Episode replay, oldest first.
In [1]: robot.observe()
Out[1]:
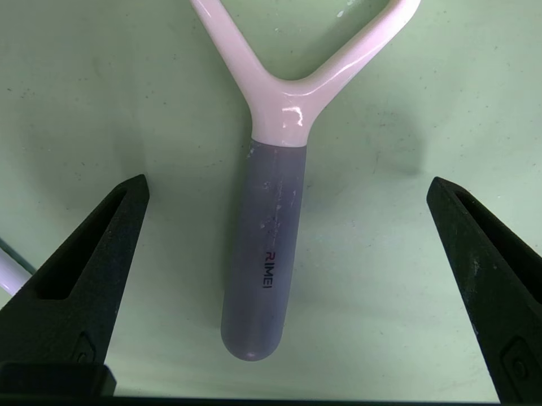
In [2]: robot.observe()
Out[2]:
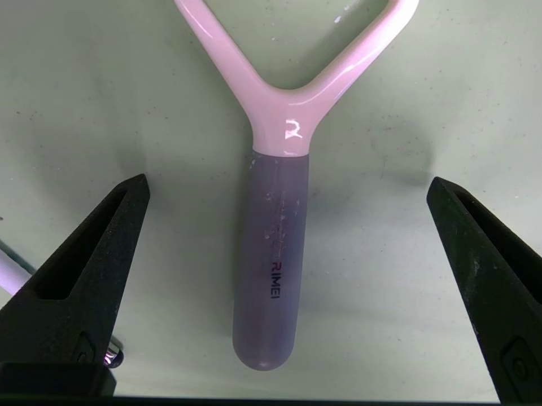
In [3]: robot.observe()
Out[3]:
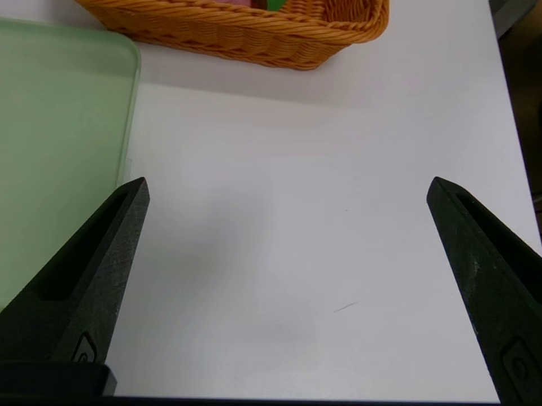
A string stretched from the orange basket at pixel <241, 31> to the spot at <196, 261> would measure 20.3 cm.
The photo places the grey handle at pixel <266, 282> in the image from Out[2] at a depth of 13.7 cm.
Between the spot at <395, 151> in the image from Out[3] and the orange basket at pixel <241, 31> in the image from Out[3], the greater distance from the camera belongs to the spot at <395, 151> in the image from Out[3].
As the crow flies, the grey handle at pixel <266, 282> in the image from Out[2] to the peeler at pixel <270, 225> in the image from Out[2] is 2.3 cm.
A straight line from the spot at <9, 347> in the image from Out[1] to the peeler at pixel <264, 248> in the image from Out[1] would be 6.7 cm long.
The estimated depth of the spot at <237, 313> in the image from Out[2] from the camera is 15.0 cm.
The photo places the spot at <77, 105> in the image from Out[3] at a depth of 33.2 cm.
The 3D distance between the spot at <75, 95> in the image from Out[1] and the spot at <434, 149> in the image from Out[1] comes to 11.5 cm.
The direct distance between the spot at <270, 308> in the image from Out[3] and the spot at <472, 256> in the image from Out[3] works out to 22.5 cm.
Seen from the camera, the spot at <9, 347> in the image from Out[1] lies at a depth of 6.0 cm.
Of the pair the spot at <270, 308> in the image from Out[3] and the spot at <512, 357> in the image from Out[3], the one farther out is the spot at <270, 308> in the image from Out[3].
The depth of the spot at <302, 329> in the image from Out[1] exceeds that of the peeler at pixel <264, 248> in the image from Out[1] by 4.2 cm.
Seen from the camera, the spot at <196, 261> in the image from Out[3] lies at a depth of 30.4 cm.
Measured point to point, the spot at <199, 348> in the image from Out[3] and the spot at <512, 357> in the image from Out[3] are 24.3 cm apart.
